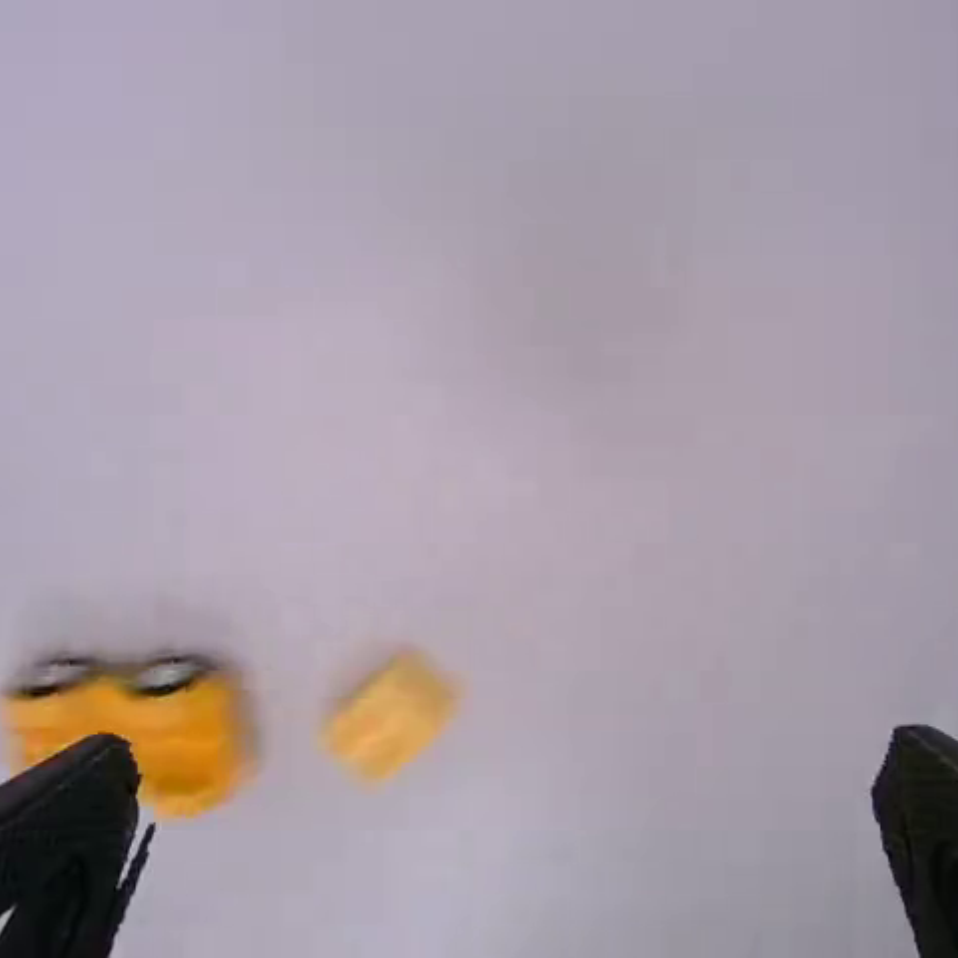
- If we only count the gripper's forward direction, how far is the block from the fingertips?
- 16.8 cm.
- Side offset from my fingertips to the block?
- 4.8 cm to the left.
